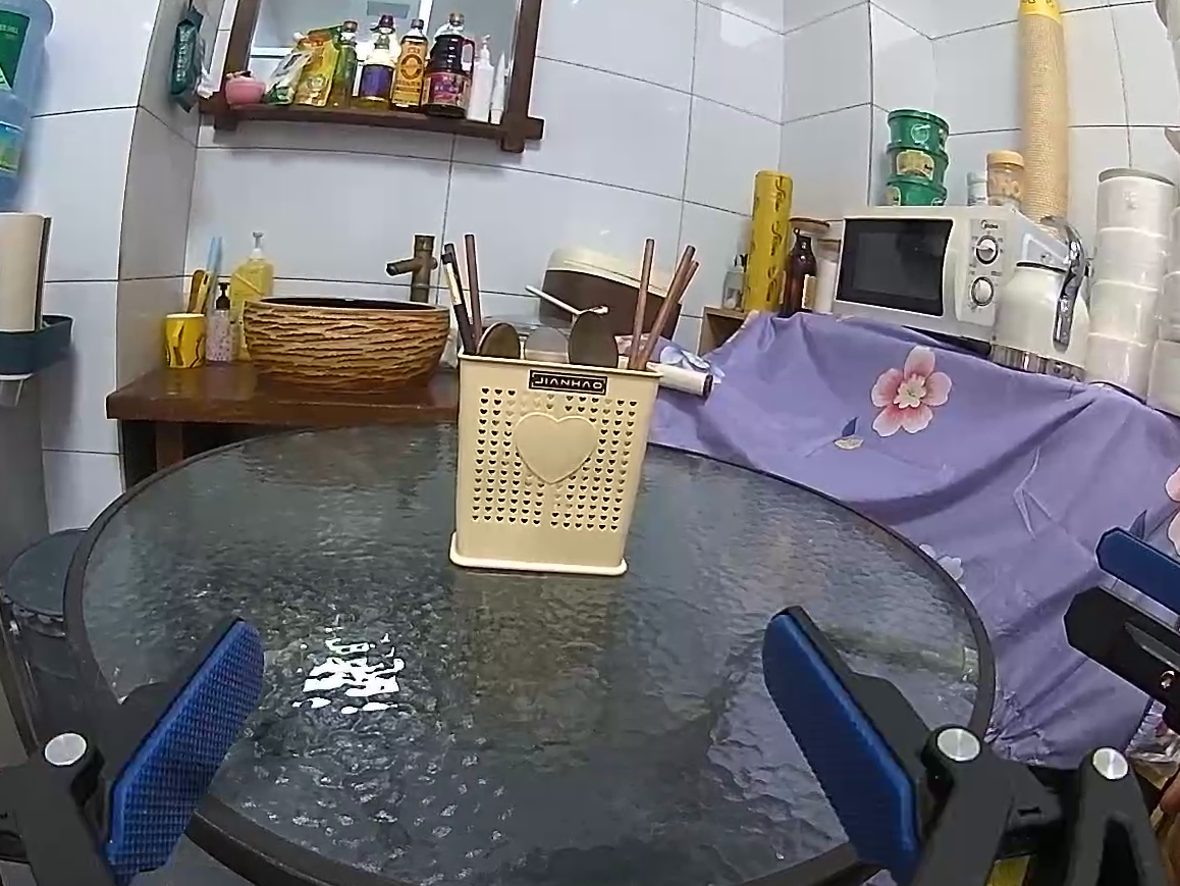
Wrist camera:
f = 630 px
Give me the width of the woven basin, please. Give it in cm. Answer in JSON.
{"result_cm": 14.5}

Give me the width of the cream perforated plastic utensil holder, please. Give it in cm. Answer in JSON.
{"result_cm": 13.2}

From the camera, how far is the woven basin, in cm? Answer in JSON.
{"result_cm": 96.4}

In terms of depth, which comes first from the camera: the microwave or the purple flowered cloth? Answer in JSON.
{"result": "purple flowered cloth"}

